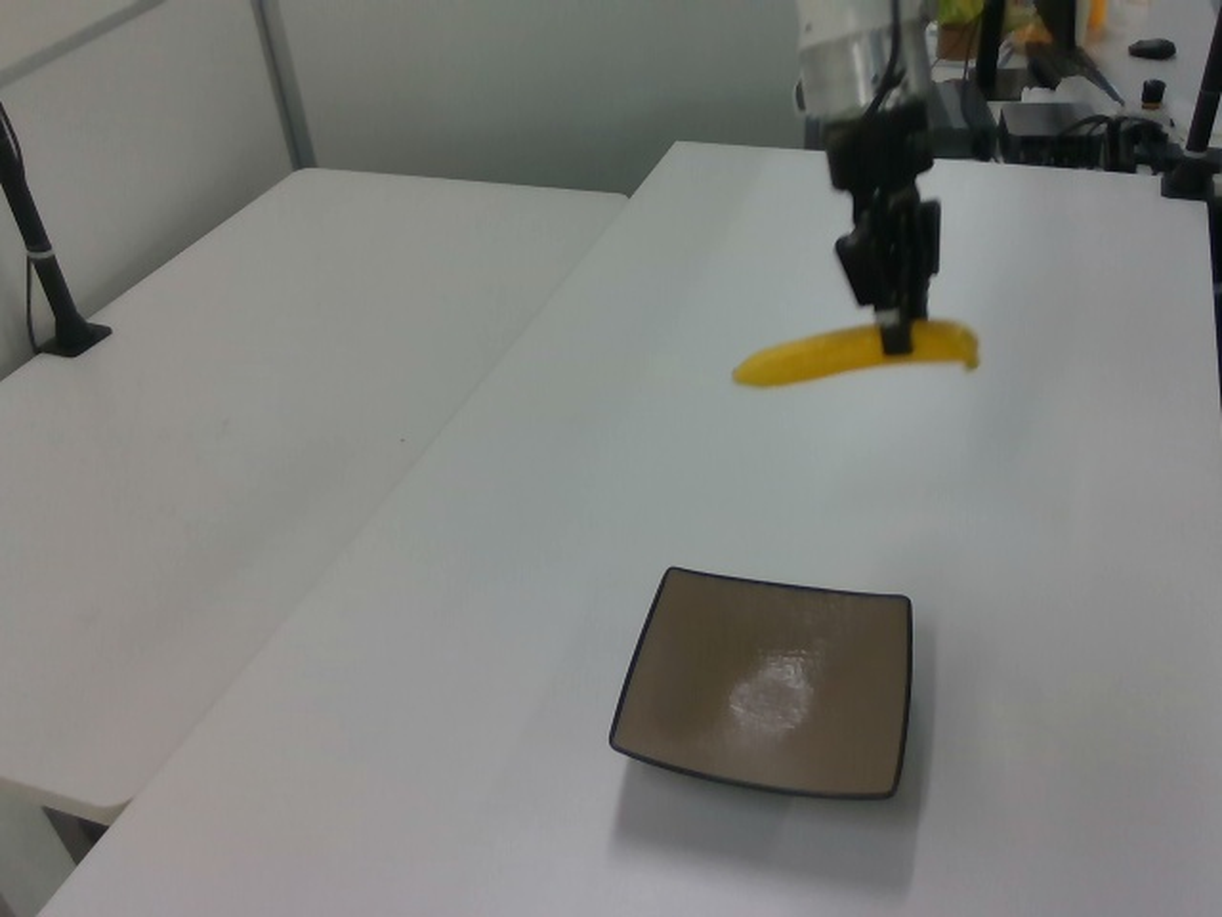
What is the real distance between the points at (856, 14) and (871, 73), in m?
0.04
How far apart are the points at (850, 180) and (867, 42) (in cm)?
9.5
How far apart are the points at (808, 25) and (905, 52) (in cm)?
7.1
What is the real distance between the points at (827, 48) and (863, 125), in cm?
5.8
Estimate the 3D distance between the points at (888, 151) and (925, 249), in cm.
9.4
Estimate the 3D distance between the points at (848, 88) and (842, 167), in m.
0.06
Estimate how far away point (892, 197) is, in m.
0.85
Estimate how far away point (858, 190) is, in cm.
84.1
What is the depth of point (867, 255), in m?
0.83
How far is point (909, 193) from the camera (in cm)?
87.6
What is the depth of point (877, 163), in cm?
82.8
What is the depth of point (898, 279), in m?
0.86
